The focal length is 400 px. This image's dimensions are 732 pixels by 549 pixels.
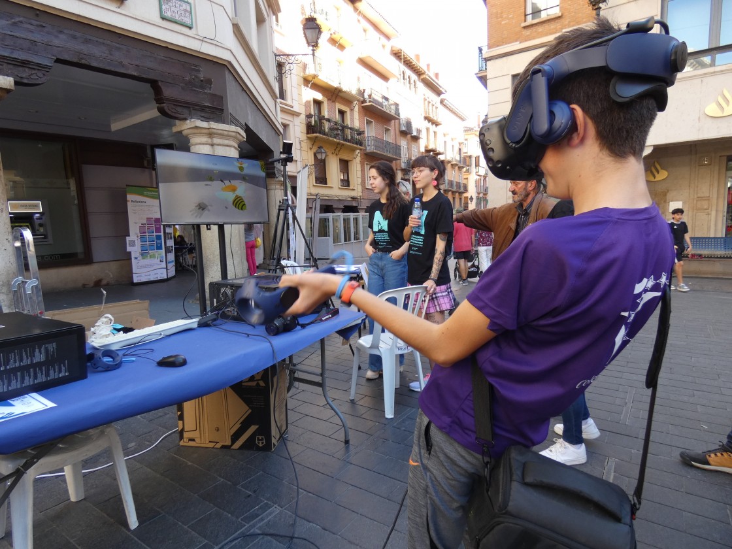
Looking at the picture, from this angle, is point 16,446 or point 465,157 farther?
point 465,157

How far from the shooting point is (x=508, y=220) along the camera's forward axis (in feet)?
8.43

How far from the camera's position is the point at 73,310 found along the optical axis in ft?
10.7

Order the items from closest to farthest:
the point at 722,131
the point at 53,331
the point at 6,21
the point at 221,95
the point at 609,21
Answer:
the point at 609,21 < the point at 53,331 < the point at 6,21 < the point at 221,95 < the point at 722,131

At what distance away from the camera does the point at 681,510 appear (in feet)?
6.98

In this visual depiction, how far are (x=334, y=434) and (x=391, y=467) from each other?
0.60m

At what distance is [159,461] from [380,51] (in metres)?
28.9

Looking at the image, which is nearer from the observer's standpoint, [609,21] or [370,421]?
[609,21]

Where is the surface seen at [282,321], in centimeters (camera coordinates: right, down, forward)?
(-50, 28, 233)

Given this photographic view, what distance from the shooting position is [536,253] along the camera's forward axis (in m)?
0.76

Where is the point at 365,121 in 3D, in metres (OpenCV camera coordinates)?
(-0.06, -9.93, 25.70)

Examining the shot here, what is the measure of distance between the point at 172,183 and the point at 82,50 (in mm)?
2699

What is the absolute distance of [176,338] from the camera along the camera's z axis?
7.66 ft

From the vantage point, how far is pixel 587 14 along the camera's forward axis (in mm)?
11922

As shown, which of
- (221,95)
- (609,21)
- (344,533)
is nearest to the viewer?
(609,21)

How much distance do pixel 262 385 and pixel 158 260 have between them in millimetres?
9013

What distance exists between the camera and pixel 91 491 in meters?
2.39

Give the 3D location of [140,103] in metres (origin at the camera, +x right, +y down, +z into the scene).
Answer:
(-4.20, -3.18, 7.35)

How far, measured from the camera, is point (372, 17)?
2488cm

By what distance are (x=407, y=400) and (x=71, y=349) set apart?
8.56ft

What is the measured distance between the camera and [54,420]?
1.36 m

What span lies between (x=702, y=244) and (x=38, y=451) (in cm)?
1400

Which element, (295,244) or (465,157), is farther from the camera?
(465,157)
